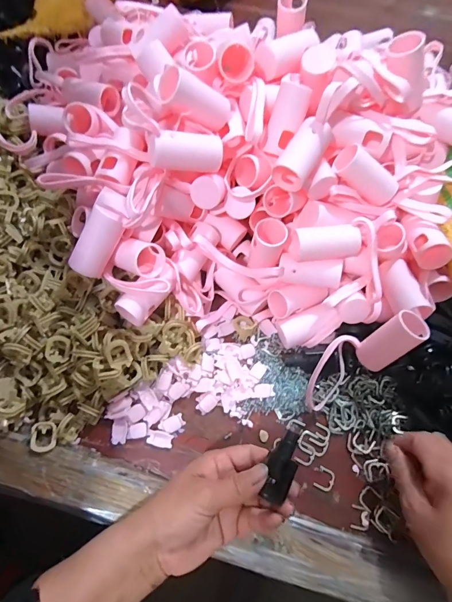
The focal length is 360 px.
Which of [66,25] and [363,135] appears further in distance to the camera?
[66,25]

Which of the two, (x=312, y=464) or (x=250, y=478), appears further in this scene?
(x=312, y=464)

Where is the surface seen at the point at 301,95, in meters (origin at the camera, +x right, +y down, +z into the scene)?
(0.069, -0.188, 0.328)

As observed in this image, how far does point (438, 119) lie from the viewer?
36.6 centimetres

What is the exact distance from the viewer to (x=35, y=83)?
45.2 centimetres

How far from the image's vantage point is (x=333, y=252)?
34.0cm

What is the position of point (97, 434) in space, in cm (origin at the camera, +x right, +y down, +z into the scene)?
(-12.5, 13.0, 34.9)

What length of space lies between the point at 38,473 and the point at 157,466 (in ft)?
0.345

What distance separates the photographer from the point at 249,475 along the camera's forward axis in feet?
0.879

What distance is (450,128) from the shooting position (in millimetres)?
367

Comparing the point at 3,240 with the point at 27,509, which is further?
the point at 27,509

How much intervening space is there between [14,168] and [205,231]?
0.237 meters

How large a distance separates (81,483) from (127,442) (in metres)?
0.050

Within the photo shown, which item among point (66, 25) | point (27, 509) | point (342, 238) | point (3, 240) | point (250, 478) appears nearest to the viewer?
point (250, 478)

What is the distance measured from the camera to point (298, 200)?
1.195 ft

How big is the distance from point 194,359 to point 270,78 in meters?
0.290

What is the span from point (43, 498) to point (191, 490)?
151 mm

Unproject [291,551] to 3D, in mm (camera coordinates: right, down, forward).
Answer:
(56, 213, 304)

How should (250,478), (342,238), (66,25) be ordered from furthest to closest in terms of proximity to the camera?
1. (66,25)
2. (342,238)
3. (250,478)

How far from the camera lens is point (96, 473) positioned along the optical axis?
0.324 metres

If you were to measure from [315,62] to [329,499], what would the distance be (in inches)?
16.13

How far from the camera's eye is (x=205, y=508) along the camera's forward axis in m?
0.259

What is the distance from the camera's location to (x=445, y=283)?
34.7 centimetres
